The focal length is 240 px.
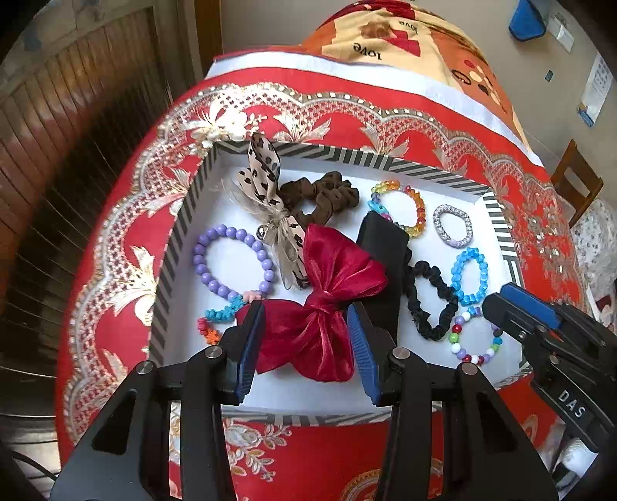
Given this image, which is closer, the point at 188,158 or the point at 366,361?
the point at 366,361

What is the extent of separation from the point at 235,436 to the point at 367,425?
10.0 cm

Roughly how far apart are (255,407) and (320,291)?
9.8cm

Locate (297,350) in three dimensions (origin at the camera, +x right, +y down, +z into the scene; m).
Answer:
(-0.005, 0.061, 0.140)

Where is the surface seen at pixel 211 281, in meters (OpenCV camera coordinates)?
(-0.072, 0.023, 0.173)

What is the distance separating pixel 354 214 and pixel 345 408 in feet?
0.56

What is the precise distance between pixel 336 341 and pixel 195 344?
0.10m

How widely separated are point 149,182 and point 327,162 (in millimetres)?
201

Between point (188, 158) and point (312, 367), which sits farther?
point (188, 158)

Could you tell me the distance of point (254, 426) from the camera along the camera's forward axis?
5.39 inches

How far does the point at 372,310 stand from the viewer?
0.15 meters

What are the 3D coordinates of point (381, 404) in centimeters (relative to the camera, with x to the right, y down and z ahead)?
(2.6, 5.1, 6.5)

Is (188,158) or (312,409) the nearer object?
(312,409)

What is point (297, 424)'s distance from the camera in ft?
0.36

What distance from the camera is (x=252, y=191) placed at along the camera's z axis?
0.20 meters

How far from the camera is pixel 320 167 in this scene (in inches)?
9.16

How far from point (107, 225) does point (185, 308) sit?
14.8 cm

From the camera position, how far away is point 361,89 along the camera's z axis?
0.28 metres

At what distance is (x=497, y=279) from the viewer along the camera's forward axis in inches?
8.16

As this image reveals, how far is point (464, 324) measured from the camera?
0.603ft

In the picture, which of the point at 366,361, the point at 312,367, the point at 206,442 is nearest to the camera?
the point at 206,442

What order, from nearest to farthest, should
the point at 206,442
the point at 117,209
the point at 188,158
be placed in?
the point at 206,442, the point at 117,209, the point at 188,158

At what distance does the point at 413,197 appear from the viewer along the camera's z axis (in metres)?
0.24
